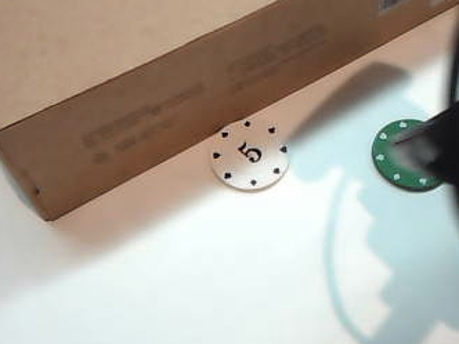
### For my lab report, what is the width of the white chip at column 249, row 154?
approximately 1.4 inches

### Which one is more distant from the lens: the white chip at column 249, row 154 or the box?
the white chip

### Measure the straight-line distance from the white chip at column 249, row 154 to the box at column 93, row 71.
approximately 3.4 inches

